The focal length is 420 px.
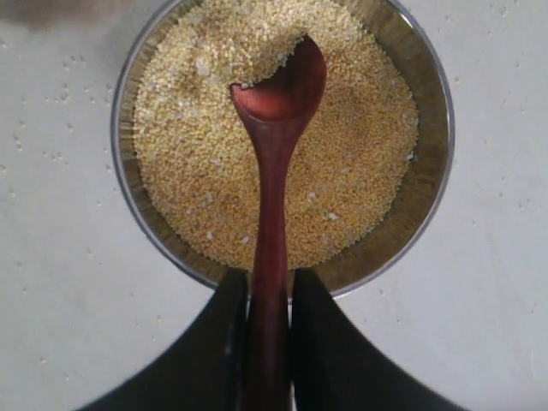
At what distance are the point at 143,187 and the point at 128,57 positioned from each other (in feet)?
0.166

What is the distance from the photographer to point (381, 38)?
7.42 inches

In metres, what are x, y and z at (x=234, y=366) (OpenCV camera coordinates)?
(-0.007, 0.032, 0.076)

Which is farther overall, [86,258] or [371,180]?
[86,258]

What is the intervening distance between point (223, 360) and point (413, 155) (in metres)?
0.151

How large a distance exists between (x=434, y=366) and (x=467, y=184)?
0.112m

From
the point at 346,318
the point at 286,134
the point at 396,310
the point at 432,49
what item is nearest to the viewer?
the point at 346,318

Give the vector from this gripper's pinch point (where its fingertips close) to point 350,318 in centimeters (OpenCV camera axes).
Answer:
(4.6, 4.5, 12.7)

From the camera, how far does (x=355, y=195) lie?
0.197 metres

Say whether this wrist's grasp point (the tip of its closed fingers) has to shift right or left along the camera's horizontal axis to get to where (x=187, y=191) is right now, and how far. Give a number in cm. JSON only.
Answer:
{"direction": "left", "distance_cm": 3.6}

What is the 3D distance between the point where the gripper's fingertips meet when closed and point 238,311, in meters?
0.030

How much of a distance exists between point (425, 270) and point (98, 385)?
0.193 metres

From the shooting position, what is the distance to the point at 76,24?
0.212m

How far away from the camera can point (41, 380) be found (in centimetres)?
22.0

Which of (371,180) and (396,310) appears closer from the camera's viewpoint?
(371,180)

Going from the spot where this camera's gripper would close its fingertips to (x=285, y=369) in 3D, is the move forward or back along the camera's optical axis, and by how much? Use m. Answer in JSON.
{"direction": "back", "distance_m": 0.028}

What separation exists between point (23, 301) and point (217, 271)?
113 mm

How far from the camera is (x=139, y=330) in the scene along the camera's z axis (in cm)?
22.7

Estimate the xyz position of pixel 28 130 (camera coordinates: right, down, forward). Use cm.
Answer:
(-12.1, -2.8, 21.1)

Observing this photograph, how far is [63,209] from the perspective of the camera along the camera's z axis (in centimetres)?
21.7

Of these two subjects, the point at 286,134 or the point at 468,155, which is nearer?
the point at 286,134

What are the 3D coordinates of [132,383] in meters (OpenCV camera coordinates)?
(-0.022, 0.030, 0.066)

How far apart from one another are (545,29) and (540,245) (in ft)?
0.434

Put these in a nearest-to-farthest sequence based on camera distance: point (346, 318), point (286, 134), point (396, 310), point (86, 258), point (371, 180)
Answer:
point (346, 318), point (286, 134), point (371, 180), point (86, 258), point (396, 310)

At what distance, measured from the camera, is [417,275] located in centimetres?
25.2

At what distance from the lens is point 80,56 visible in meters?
0.213

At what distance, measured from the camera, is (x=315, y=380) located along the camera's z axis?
7.6 cm
